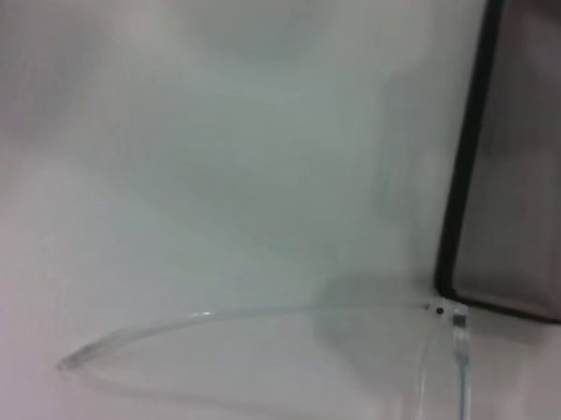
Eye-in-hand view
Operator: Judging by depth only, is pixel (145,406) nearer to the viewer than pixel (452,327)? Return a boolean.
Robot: true
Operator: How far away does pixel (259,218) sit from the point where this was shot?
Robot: Close to 0.252m.
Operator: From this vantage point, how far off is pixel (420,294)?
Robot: 0.265m or so.
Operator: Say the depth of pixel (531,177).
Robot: The camera is 0.277m from pixel (531,177).
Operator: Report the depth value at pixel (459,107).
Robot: It's about 0.281m away.
